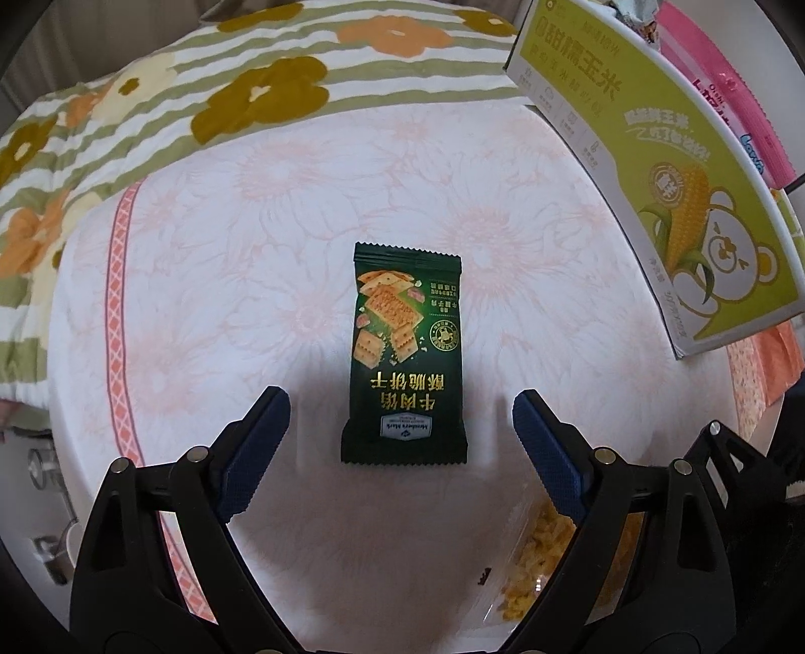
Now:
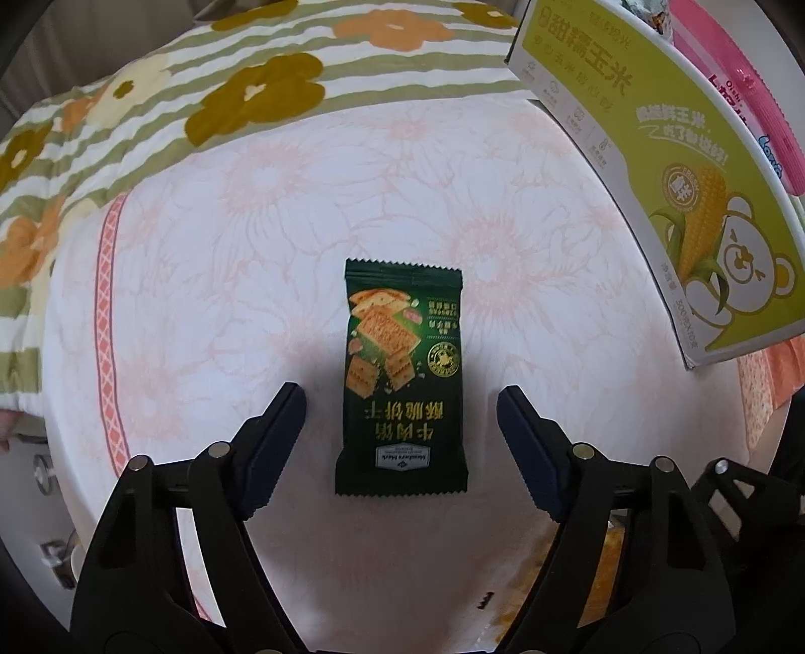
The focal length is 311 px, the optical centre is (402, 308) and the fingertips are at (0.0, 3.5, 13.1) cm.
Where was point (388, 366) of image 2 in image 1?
[394, 340]
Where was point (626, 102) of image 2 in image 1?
[616, 106]
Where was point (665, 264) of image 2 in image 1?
[653, 258]
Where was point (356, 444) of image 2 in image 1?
[363, 413]
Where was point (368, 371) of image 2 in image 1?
[375, 344]
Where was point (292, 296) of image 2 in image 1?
[303, 276]
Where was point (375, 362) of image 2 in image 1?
[381, 335]
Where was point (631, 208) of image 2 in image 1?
[620, 205]
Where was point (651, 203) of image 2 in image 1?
[639, 201]
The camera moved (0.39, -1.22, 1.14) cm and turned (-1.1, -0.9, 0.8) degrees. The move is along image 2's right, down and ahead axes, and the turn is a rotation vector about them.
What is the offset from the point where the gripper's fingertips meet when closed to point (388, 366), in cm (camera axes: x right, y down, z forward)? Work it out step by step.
Same point in image 1: (394, 340)
Lens distortion: small
Without the rotation = (394, 340) rotated by (1.1, 0.9, -0.8) degrees = (399, 334)
Shift in y = 334 − 366 = -32 px
Pixels from centre = 334 − 308 = 26 px
Depth = (focal length × move down − pixels from centre × move ahead) ÷ shift = (311 × (-1.22) − 26 × 1.14) ÷ (-32) = (-379.42 − 29.64) ÷ (-32) = -409.06 ÷ (-32) = 12.8 cm
Right of the camera = (x − centre x) × depth ÷ focal length = (388 − 402) × 12.8 ÷ 311 = -0.6 cm
Down from the camera = (y − centre y) × depth ÷ focal length = (366 − 308) × 12.8 ÷ 311 = 2.4 cm
Offset = (right, down, depth) − fingertips = (-0.6, 2.4, 12.8) − (0.0, 3.5, 13.1) = (-0.6, -1.1, -0.3) cm
Would the fingertips close on that exact spot? maybe
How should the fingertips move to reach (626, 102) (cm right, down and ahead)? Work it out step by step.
Same point in image 1: (616, 106)
Lens distortion: noticeable, but triangulation still works here
Without the rotation = (616, 106) rotated by (1.1, 0.9, -0.8) degrees = (623, 92)
Shift in y = 92 − 102 = -10 px
Pixels from centre = 92 − 308 = -216 px
Depth = (focal length × move down − pixels from centre × move ahead) ÷ shift = (311 × (-1.22) − (-216) × 1.14) ÷ (-10) = (-379.42 − (-246.24)) ÷ (-10) = -133.18 ÷ (-10) = 13.3 cm
Right of the camera ≈ 15.2 cm
Down from the camera ≈ -14.0 cm
Offset = (right, down, depth) − fingertips = (15.2, -14.0, 13.3) − (0.0, 3.5, 13.1) = (15.2, -17.5, 0.2) cm
Would the fingertips close on that exact spot? no
